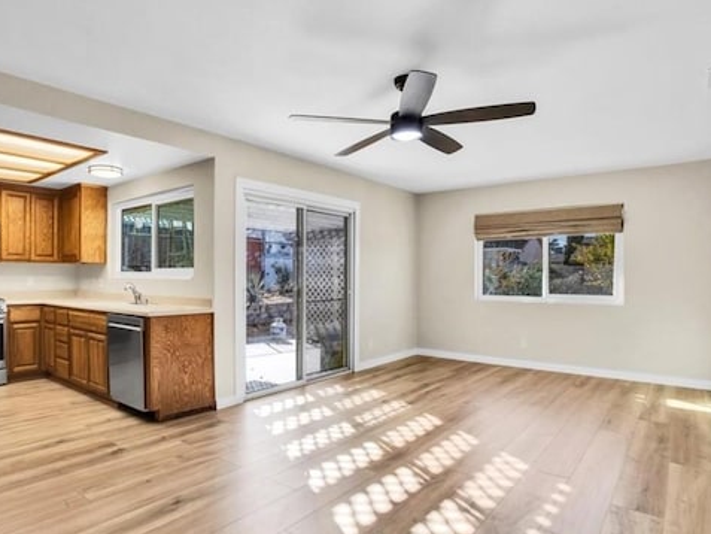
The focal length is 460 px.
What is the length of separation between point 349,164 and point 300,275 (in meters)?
1.32

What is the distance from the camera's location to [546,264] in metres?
5.90

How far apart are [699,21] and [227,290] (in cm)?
355

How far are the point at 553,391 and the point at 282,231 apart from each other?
320 centimetres

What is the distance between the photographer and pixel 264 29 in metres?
2.32

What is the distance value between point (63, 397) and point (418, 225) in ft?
16.1

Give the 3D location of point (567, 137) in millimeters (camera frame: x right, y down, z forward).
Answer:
(1832, -1119, 4204)

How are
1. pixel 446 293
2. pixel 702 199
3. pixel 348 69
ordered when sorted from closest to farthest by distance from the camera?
pixel 348 69
pixel 702 199
pixel 446 293

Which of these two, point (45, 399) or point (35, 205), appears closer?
point (45, 399)

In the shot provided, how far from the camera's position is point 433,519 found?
2.24 m

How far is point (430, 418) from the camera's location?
12.5 ft

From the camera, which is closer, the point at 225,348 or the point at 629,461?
the point at 629,461

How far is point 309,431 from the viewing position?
11.3 feet

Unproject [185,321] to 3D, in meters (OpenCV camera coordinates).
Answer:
(-1.44, 0.46, 3.79)

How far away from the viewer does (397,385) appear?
4.92 metres

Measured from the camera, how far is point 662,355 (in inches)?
203

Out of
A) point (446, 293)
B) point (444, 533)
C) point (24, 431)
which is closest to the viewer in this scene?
point (444, 533)

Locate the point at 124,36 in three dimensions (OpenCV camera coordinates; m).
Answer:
(-1.20, -1.19, 2.35)

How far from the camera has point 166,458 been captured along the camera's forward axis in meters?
2.85

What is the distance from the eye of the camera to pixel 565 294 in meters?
5.77

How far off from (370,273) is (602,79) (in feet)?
11.2

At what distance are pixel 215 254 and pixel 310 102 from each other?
1546 millimetres

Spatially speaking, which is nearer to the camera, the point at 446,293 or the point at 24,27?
the point at 24,27
